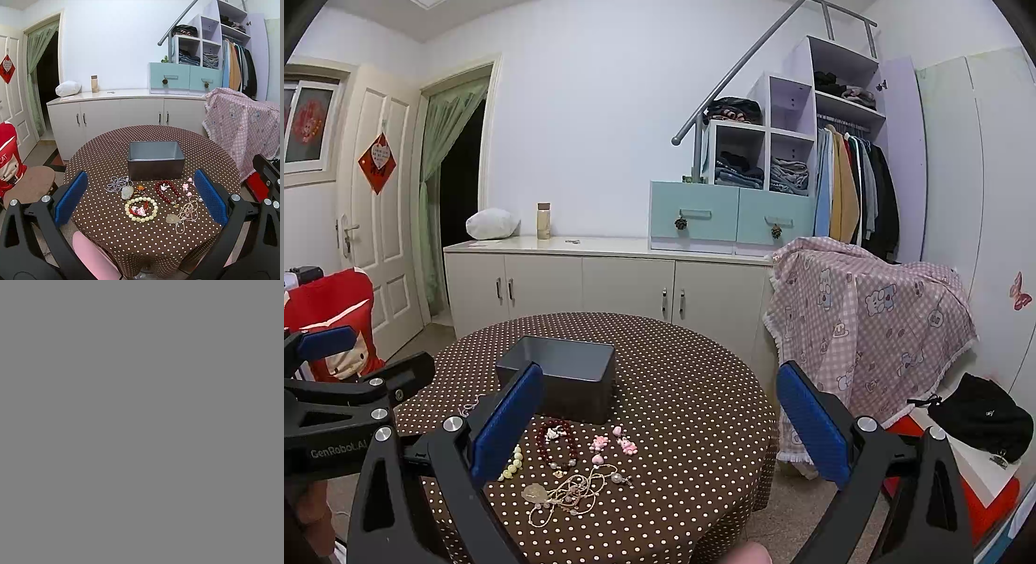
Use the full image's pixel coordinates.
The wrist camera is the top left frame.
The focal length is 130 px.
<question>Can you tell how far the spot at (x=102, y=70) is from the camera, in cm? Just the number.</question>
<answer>134.8</answer>
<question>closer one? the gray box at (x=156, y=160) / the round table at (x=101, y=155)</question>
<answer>gray box</answer>
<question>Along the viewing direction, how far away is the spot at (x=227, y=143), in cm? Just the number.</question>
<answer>89.2</answer>
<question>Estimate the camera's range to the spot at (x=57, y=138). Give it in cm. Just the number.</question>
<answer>124.6</answer>
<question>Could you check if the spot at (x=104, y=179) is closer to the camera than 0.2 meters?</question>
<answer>No</answer>
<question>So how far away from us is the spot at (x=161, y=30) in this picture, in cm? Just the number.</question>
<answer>111.2</answer>
